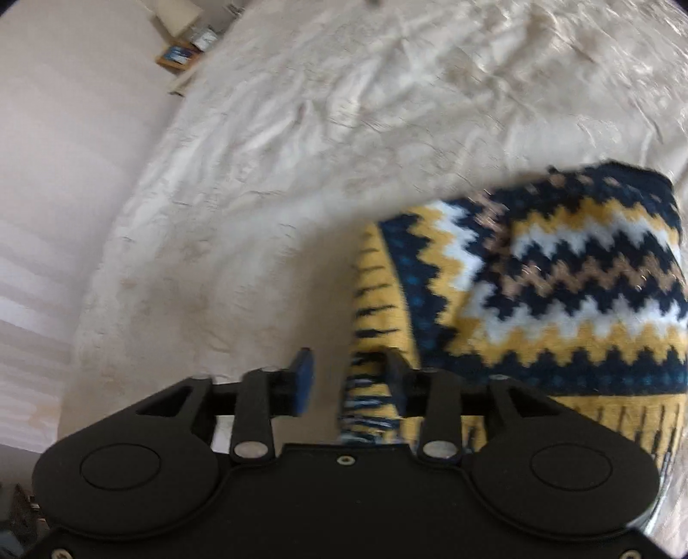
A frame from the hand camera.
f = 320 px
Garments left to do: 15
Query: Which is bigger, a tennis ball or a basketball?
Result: A basketball
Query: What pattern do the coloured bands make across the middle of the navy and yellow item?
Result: Zigzag stripes
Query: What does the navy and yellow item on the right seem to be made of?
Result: It seems to be made of knitted yarn.
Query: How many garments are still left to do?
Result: 15 garments
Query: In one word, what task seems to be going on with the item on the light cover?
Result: Folding
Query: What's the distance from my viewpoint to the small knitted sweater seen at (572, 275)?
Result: Roughly 145 millimeters.
